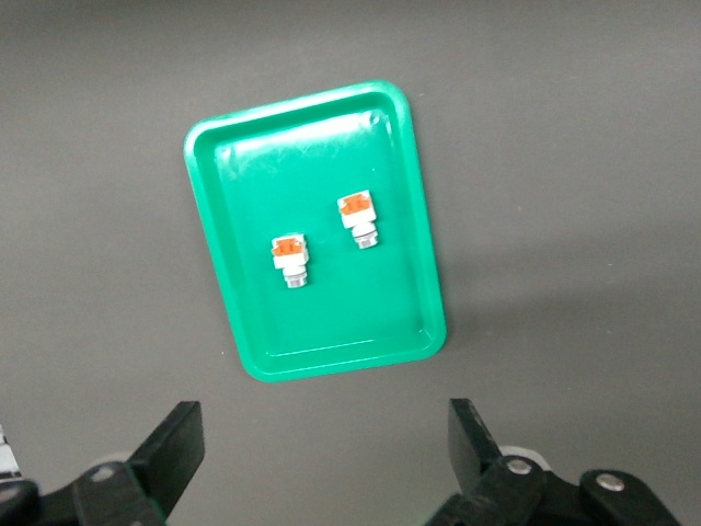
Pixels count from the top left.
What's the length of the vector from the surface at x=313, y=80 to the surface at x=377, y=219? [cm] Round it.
I get 18 centimetres.
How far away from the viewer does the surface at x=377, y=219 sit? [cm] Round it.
52 centimetres.
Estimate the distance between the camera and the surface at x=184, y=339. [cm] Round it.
Close to 58 centimetres.
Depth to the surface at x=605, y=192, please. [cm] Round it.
50 centimetres or so.
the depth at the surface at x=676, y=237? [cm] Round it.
The camera is 50 centimetres from the surface at x=676, y=237.
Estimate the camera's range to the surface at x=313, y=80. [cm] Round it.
Roughly 49 centimetres.
